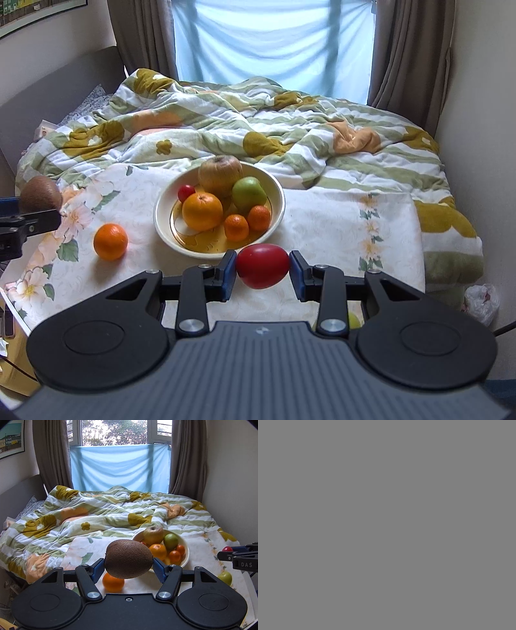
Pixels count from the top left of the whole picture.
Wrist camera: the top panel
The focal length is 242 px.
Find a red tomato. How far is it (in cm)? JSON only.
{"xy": [263, 266], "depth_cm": 12.2}
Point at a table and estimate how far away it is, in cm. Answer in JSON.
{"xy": [339, 226], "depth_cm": 34.9}
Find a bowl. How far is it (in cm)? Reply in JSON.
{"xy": [211, 241], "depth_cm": 32.7}
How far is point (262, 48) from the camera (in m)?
1.281
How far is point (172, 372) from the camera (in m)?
0.039
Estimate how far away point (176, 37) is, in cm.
127.5
